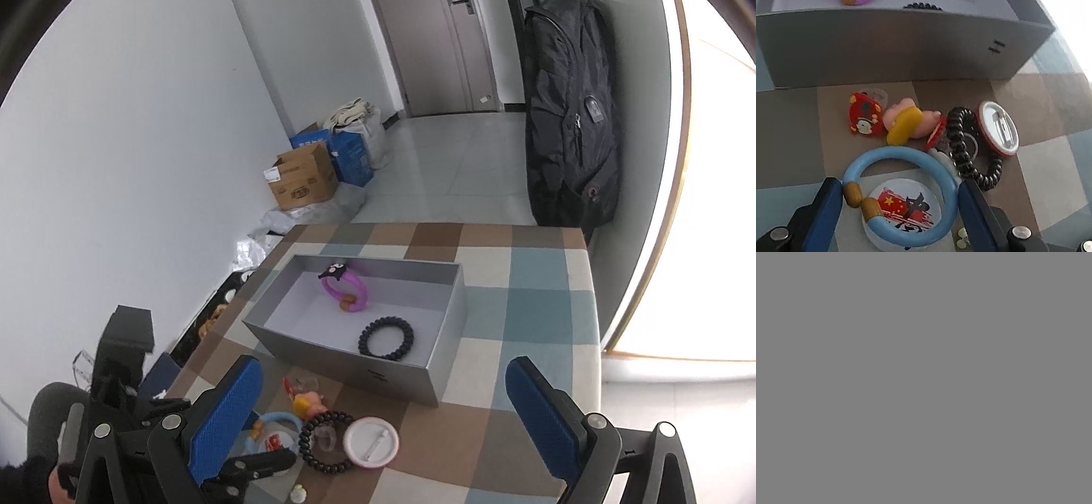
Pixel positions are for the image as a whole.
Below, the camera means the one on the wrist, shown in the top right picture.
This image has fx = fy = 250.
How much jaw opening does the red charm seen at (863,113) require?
1.9 cm
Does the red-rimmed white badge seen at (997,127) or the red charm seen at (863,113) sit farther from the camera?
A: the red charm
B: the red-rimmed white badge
B
